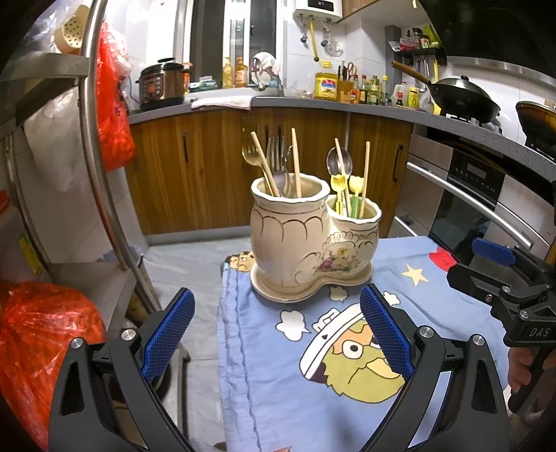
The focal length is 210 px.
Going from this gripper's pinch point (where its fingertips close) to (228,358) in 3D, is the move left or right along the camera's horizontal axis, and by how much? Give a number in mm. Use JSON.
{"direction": "left", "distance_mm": 55}

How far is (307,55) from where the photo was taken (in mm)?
1182

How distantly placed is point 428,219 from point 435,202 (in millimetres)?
68

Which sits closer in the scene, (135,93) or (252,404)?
(252,404)

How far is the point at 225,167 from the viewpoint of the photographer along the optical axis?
1.021 meters

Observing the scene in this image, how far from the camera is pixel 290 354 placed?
0.700ft

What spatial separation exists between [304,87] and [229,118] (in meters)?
0.759

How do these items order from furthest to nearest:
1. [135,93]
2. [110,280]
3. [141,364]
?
[135,93] → [110,280] → [141,364]

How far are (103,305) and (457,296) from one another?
0.639 metres

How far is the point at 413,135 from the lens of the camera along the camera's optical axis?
58.6 cm

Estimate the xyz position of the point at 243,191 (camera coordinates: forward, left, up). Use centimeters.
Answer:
(111.2, 18.5, 20.4)

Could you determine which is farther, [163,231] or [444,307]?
[163,231]

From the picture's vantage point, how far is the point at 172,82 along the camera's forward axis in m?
0.833

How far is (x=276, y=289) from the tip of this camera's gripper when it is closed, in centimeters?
14.4

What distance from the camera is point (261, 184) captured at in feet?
0.786

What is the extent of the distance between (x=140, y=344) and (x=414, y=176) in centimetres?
80.3

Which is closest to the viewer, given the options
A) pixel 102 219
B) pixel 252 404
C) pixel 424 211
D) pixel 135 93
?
pixel 252 404

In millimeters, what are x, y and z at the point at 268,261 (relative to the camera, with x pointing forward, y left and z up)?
(238, 11, -36)

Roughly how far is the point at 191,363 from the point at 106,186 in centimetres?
64.6

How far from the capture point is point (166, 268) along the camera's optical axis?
3.383 ft

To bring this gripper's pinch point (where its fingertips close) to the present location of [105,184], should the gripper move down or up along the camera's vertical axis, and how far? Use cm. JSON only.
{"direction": "up", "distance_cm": 11.9}

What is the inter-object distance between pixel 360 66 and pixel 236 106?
38.22 inches

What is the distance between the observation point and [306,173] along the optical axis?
3.695 feet

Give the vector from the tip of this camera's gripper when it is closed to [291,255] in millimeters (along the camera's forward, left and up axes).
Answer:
(91, -14, 9)

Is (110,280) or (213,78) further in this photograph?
(213,78)

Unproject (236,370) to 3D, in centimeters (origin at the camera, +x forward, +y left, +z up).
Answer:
(19.1, 4.5, -15.0)

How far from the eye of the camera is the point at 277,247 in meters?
0.220
